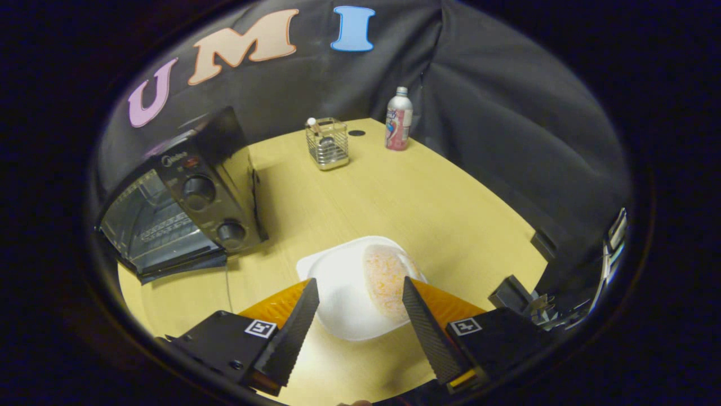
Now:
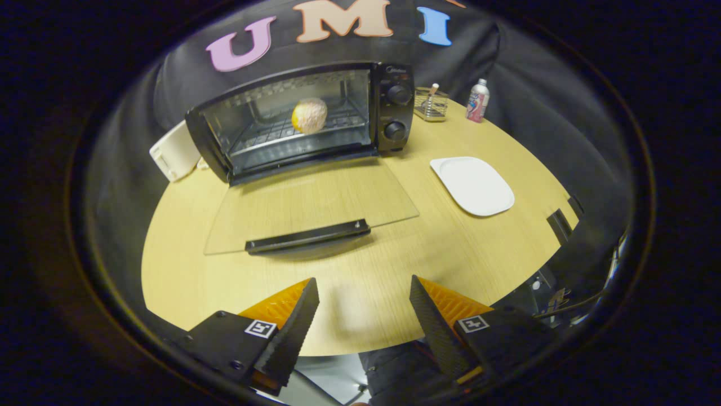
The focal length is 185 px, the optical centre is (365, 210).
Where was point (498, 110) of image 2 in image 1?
[438, 123]
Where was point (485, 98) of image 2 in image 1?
[407, 114]
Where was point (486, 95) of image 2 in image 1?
[407, 110]
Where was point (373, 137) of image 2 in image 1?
[216, 242]
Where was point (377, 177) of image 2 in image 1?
[235, 288]
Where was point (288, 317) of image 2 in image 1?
on the gripper
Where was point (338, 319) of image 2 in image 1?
out of view
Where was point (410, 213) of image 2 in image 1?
hidden
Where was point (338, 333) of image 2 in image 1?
out of view
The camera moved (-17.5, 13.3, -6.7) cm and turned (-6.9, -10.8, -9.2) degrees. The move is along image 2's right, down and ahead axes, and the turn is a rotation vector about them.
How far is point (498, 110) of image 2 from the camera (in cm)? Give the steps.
Match in image 1: (438, 123)
Lens distortion: too large to triangulate
Estimated depth ~ 67.1 cm
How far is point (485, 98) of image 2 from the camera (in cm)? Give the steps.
Match in image 1: (407, 114)
Lens distortion: too large to triangulate
Estimated depth ~ 37.4 cm
